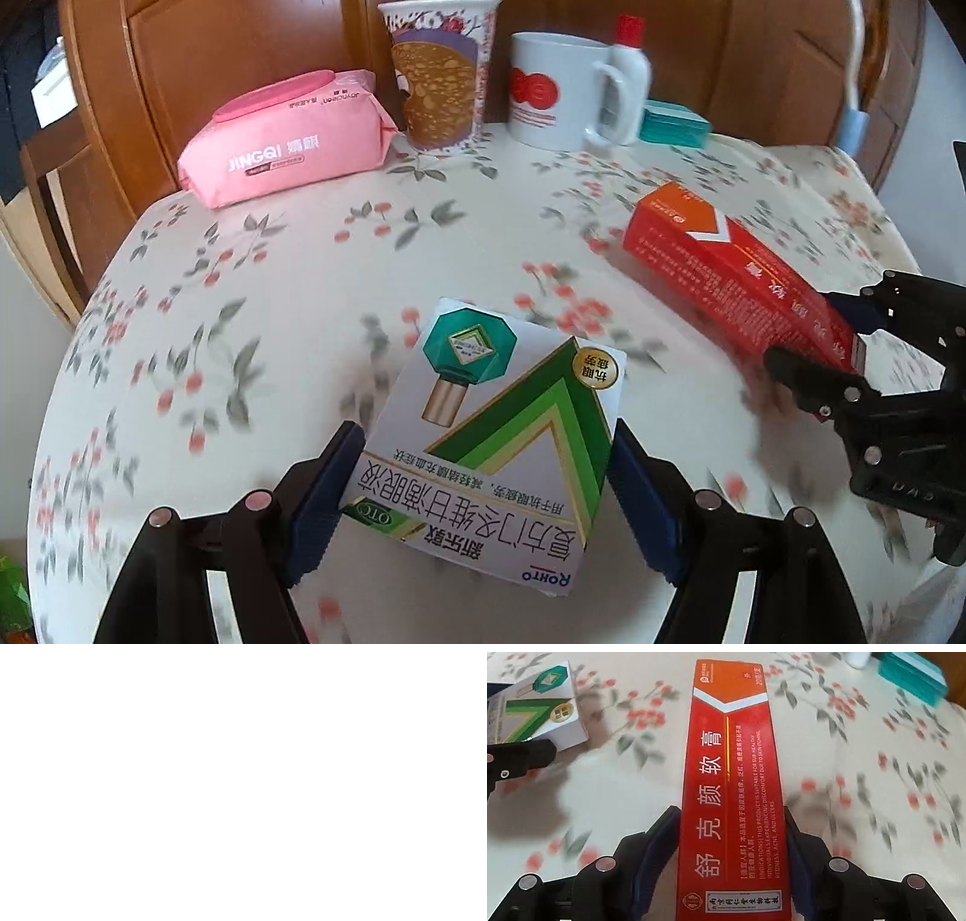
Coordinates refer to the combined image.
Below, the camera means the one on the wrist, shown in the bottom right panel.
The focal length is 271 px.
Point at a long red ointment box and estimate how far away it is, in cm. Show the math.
Location: (730, 749)
Endpoints: (682, 792), (781, 792)
Size in pixels = 781 − 682 = 99 px
Real size ≈ 3.9 cm
Depth = focal length × real size ÷ size in pixels = 271 × 3.9 ÷ 99 = 10.7 cm
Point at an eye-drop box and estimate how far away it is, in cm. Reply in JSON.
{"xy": [548, 710], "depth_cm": 13.9}
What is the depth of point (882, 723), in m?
0.214
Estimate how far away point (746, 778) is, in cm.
10.7
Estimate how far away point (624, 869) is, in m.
0.074
